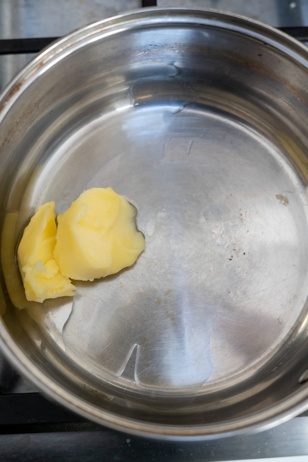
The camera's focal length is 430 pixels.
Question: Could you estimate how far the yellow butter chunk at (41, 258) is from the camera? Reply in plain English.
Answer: From where the picture was taken, the yellow butter chunk at (41, 258) is about 24.4 centimetres away.

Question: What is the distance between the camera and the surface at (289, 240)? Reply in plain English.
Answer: From the lens, the surface at (289, 240) is about 27.3 centimetres away.

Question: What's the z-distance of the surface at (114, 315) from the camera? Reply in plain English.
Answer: The camera sees the surface at (114, 315) at a depth of 25.5 centimetres.

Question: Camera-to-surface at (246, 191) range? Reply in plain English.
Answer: From the lens, the surface at (246, 191) is about 27.8 centimetres away.

